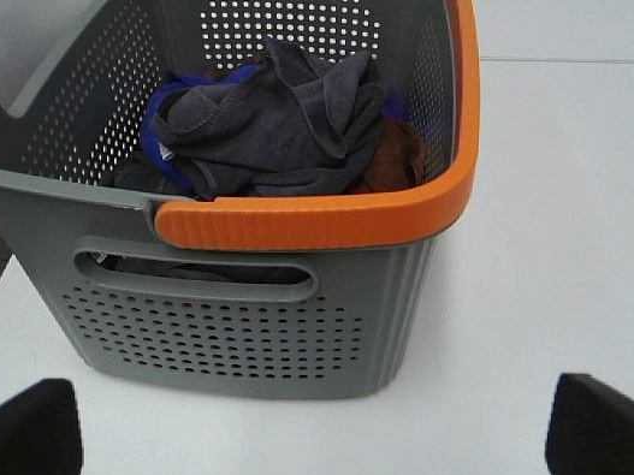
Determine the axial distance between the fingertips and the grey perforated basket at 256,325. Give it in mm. 191 mm
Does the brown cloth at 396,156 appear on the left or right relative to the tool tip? Right
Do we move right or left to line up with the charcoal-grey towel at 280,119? Left
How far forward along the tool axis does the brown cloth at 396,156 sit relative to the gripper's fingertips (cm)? 34.8 cm
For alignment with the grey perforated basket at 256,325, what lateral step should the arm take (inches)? 1.1 in to the left
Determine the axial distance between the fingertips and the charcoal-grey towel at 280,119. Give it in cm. 31.0 cm
